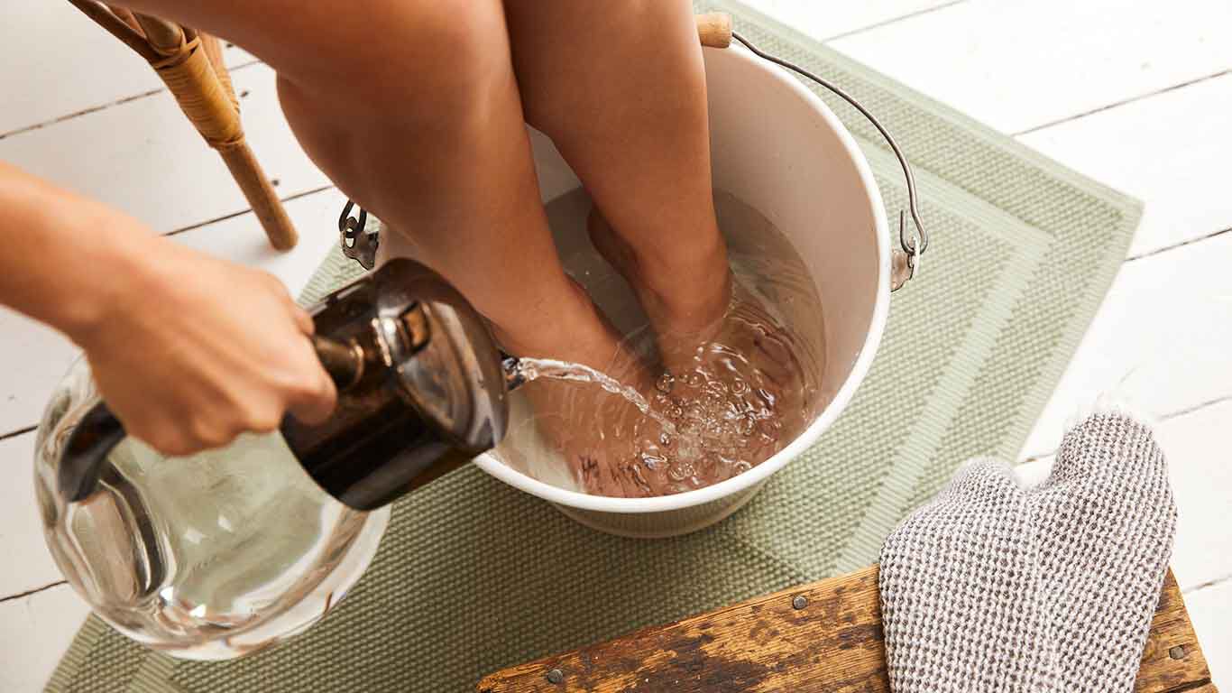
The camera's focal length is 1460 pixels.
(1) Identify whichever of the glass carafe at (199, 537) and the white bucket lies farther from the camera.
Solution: the white bucket
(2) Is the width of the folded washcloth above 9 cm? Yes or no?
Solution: yes
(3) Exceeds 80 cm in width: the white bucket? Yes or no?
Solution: no
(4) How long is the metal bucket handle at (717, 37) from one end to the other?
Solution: 34.3 cm
